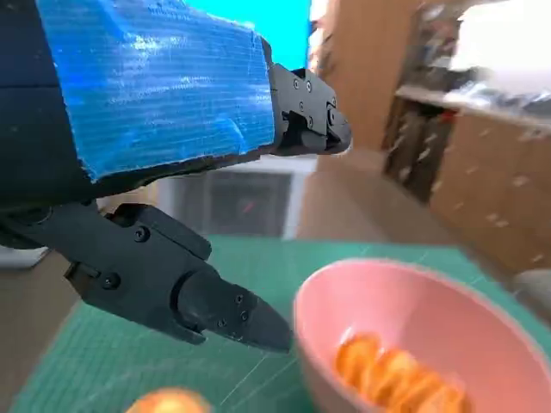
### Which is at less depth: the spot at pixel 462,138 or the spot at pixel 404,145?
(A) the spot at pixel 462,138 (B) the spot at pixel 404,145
A

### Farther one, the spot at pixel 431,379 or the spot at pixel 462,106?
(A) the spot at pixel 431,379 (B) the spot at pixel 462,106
B

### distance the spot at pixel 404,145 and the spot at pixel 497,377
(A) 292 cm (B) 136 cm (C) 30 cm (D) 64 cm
A

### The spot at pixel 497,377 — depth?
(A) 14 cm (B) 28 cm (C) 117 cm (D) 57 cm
B

